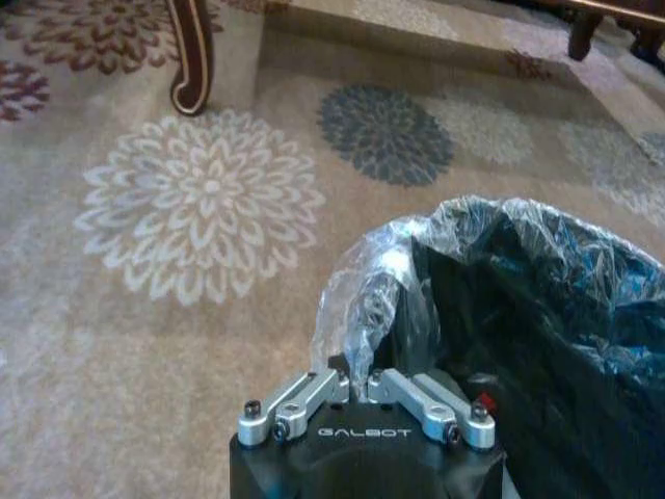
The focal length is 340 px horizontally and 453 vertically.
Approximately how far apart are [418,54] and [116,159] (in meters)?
0.99

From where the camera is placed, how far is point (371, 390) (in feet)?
0.53

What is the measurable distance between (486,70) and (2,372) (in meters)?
1.42

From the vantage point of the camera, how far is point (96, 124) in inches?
27.59

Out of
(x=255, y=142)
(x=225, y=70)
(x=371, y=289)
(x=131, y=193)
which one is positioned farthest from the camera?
(x=225, y=70)

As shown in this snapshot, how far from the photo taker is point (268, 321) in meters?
0.53

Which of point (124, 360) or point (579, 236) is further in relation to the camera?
point (124, 360)

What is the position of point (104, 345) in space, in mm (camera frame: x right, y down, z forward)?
(-322, 100, 464)

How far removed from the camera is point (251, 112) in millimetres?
825

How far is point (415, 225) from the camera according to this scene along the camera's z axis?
0.731 ft

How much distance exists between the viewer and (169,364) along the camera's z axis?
0.47m

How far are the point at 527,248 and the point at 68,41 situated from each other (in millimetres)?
1087

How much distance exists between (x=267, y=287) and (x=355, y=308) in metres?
0.39

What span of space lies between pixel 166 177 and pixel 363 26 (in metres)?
0.90

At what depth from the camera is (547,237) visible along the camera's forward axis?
0.729 feet

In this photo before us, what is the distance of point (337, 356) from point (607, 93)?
5.501 feet

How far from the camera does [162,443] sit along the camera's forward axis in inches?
16.26

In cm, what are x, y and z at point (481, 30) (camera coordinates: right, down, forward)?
(64.2, -72.7, 147.8)

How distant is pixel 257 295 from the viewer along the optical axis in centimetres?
55.1

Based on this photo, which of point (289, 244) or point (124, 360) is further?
point (289, 244)

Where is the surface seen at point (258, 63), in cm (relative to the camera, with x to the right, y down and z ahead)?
(-22.4, -40.0, 96.1)

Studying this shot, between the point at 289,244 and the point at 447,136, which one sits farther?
the point at 447,136

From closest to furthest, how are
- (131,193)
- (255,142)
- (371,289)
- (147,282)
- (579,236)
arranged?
1. (371,289)
2. (579,236)
3. (147,282)
4. (131,193)
5. (255,142)
